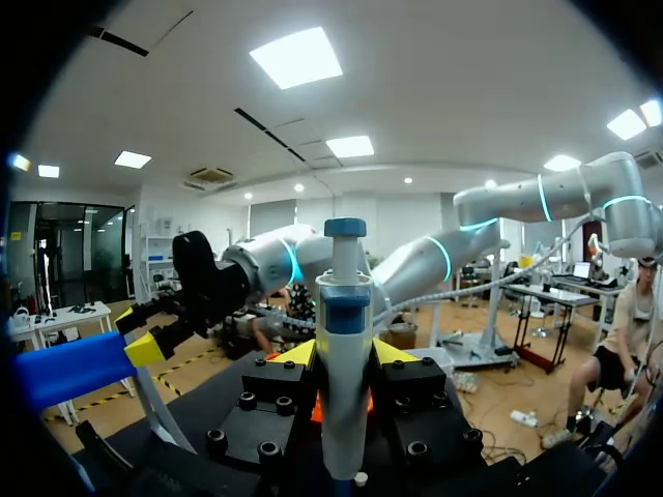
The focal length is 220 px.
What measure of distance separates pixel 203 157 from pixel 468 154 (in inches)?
163.85

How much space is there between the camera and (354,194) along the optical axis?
17.182 feet

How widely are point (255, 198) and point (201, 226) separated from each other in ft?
5.227

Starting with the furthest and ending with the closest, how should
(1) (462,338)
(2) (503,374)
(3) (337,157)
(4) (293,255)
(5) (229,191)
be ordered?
1. (5) (229,191)
2. (3) (337,157)
3. (1) (462,338)
4. (2) (503,374)
5. (4) (293,255)

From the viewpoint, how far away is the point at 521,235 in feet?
14.039

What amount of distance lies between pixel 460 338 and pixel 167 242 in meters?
5.422

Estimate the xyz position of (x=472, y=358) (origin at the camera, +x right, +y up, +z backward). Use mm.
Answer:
(1263, -966, -1697)

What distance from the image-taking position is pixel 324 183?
14.709 ft

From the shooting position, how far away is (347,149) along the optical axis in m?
2.907

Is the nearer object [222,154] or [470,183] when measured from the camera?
[222,154]

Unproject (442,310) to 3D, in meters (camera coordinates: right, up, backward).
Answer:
(1.861, -0.947, -3.700)

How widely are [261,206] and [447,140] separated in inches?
202.76

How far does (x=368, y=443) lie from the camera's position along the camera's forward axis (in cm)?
32.0

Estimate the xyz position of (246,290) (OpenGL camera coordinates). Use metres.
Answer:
(-0.128, -0.042, -0.272)

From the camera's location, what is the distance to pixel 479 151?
2.564m

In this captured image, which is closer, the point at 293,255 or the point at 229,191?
the point at 293,255

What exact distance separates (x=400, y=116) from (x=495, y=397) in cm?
290.1

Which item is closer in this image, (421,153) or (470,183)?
(421,153)

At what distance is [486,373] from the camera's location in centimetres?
152.4

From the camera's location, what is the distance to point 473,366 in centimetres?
169.1

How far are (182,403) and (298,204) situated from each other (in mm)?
5678

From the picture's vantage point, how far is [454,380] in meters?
1.461

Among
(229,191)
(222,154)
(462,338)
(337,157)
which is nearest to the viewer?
(462,338)
